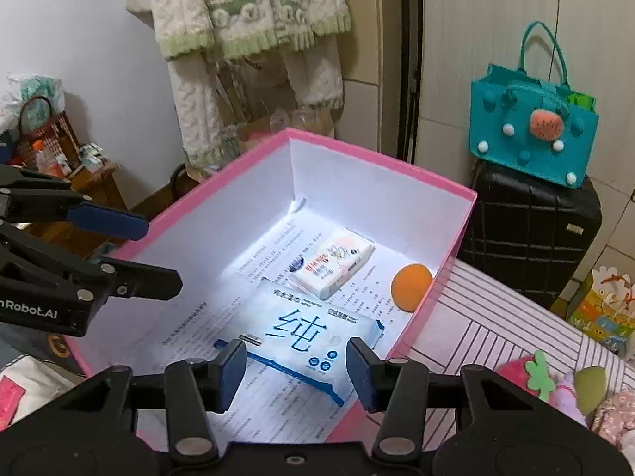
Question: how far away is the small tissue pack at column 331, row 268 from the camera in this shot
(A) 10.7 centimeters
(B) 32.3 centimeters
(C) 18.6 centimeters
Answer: B

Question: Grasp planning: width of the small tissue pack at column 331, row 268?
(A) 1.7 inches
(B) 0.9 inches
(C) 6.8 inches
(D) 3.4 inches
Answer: A

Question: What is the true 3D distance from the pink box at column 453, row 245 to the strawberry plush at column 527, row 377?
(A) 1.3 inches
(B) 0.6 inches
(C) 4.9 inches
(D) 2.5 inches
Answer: C

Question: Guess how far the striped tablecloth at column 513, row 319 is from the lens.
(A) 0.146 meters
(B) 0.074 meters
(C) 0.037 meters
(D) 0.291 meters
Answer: D

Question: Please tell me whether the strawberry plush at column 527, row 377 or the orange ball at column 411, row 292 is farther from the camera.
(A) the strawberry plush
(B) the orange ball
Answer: B

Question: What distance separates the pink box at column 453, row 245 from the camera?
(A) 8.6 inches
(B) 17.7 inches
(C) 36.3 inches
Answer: A

